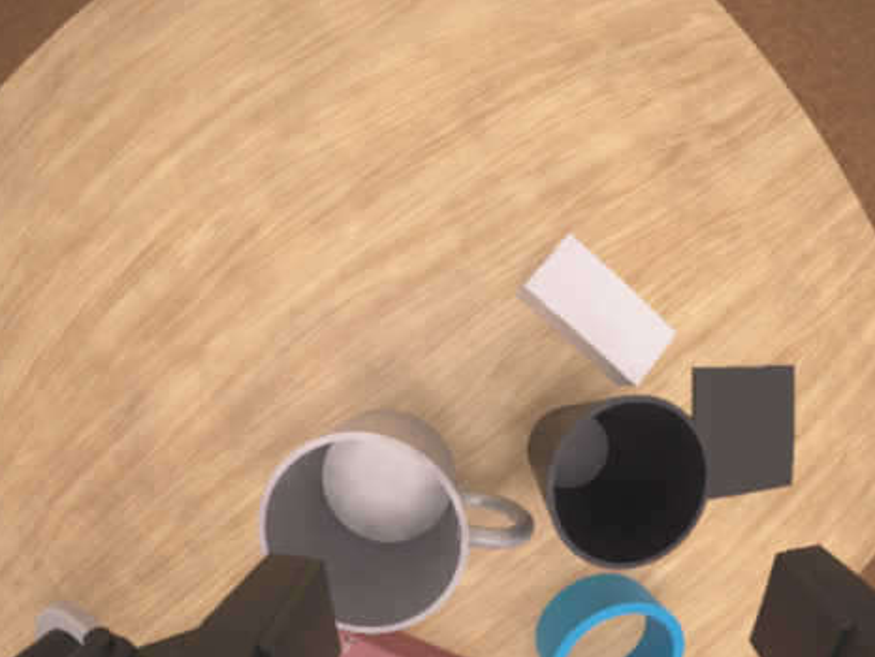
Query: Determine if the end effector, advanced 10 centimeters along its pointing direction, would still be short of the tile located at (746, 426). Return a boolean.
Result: True
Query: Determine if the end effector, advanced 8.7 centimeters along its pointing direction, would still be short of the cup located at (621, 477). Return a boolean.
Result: True
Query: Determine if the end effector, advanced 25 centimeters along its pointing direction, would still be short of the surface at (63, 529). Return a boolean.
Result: False
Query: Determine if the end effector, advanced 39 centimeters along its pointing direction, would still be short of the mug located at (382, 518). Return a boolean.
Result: False
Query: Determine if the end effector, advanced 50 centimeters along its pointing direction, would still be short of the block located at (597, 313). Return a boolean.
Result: False
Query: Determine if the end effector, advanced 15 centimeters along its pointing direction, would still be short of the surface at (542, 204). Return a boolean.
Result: True
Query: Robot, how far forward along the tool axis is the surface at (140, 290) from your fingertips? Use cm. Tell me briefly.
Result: 20.5 centimeters or so.
